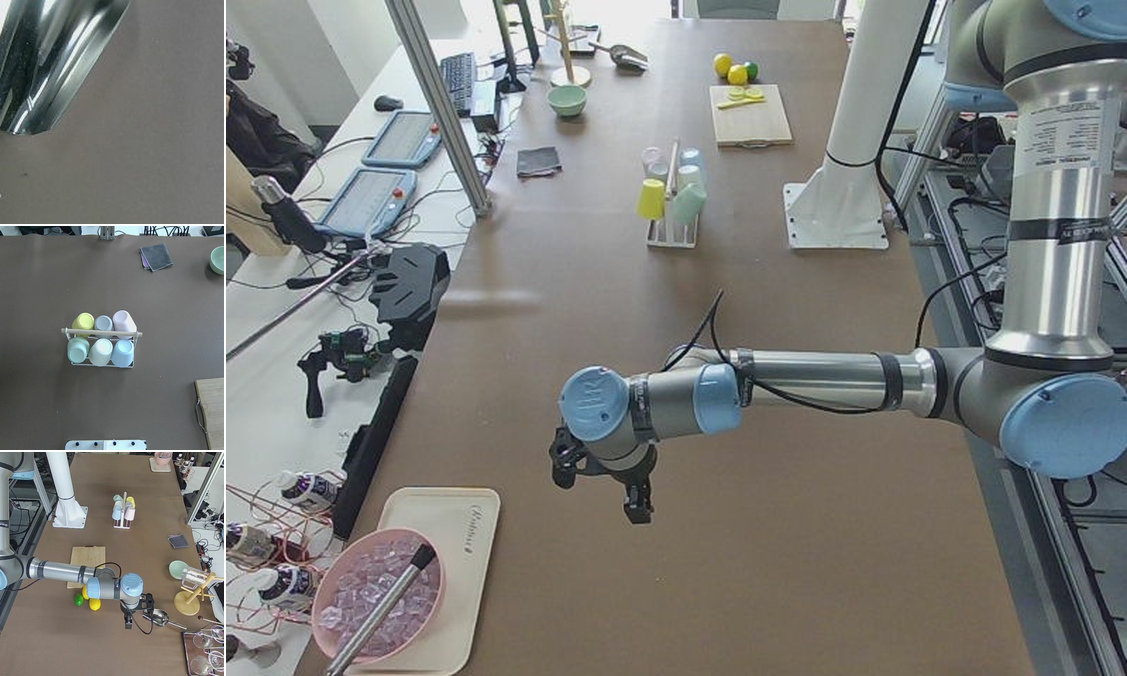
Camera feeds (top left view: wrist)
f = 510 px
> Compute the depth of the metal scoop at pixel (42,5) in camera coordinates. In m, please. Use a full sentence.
The distance between the lens and the metal scoop at pixel (42,5) is 0.292 metres.
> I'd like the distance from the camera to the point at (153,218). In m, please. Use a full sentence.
From where the picture was taken, the point at (153,218) is about 0.307 metres away.
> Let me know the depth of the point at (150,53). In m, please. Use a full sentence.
The camera's distance to the point at (150,53) comes out to 0.318 metres.
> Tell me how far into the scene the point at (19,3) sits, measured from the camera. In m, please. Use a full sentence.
The scene depth at the point at (19,3) is 0.292 metres.
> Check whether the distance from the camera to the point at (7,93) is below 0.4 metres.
Yes.
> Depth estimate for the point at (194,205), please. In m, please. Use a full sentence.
Seen from the camera, the point at (194,205) lies at a depth of 0.309 metres.
